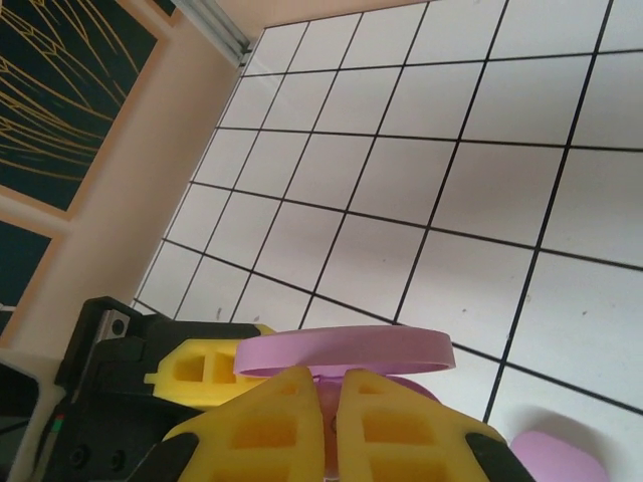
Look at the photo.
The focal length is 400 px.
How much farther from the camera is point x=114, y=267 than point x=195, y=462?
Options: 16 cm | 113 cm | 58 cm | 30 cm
58 cm
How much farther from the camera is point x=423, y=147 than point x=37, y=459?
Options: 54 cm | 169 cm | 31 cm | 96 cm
31 cm
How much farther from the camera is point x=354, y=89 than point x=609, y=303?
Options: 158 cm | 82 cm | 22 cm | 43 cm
22 cm
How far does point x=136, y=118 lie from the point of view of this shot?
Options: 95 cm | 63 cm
63 cm
